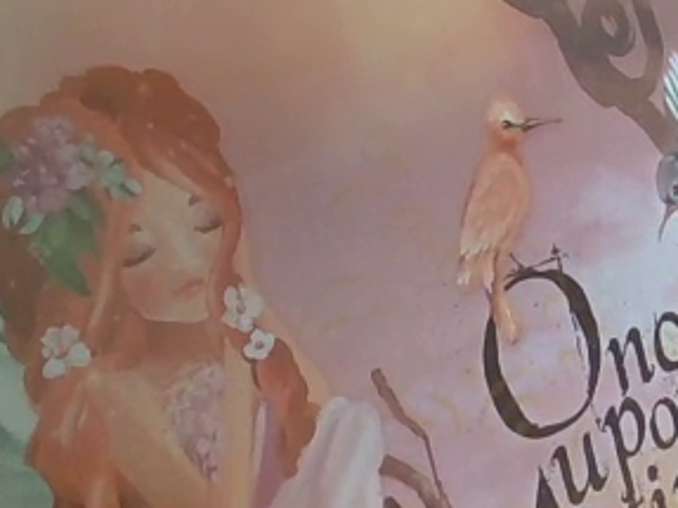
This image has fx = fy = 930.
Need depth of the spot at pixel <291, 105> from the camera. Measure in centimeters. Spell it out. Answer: Twelve centimetres.
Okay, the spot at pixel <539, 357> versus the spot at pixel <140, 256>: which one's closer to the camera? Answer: The spot at pixel <140, 256>.
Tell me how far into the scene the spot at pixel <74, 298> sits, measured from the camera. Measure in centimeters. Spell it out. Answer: Eleven centimetres.
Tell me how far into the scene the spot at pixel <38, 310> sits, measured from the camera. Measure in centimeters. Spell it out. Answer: Ten centimetres.
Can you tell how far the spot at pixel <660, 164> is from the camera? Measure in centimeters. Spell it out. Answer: Seventeen centimetres.
